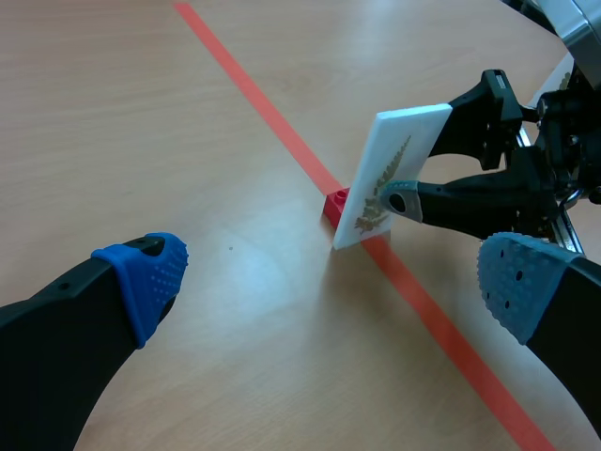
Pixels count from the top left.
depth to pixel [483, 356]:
24 cm
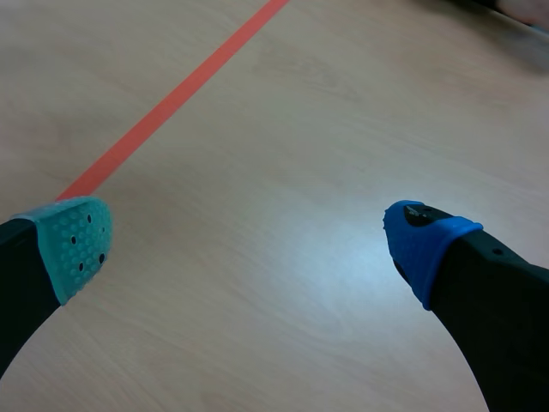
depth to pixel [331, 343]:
27 cm
